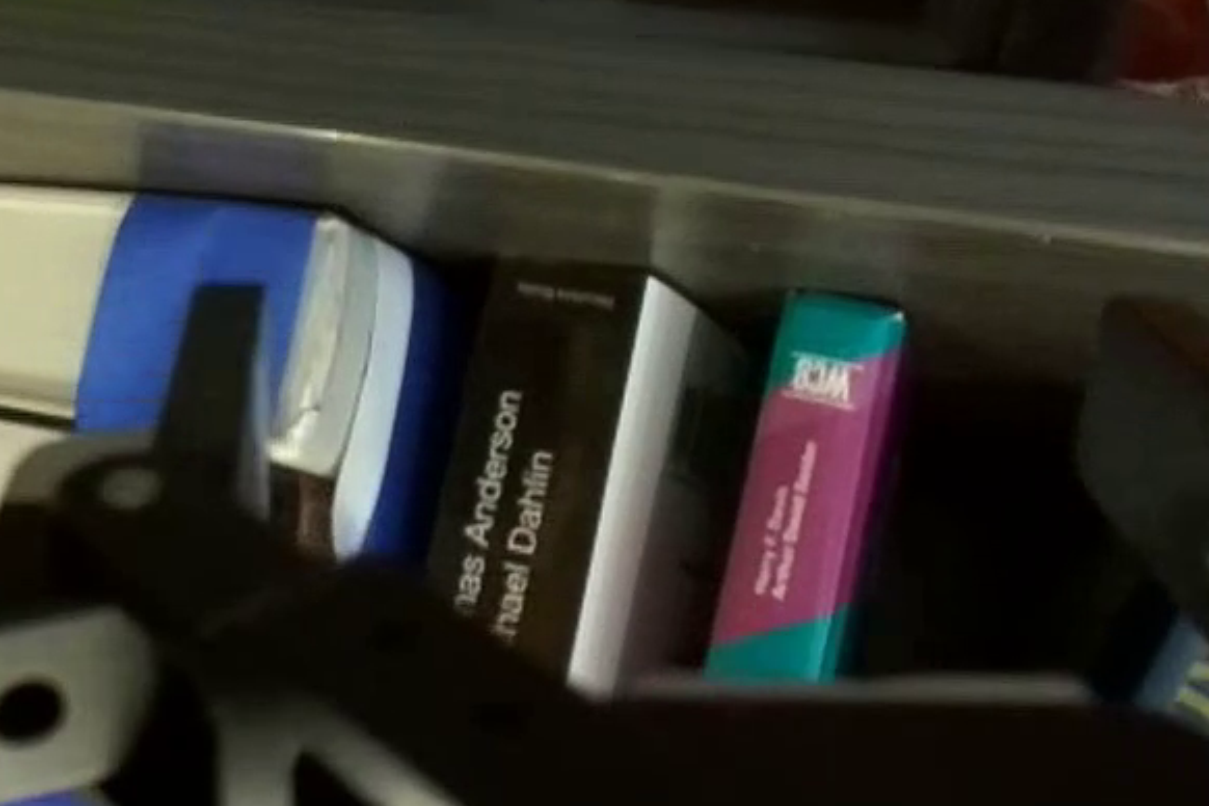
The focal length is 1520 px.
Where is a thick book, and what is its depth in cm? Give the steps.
Pixel: (823, 428)
Opposite edges: (745, 480), (877, 508)
Size in pixels = √((877 − 745)² + (508 − 480)²) = 135 px
True size ≈ 2.4 cm
Depth = focal length × true size ÷ size in pixels = 1520 × 2.4 ÷ 135 = 27.0 cm
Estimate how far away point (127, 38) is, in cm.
27.8
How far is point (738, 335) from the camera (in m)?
0.36
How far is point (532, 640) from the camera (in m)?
0.30
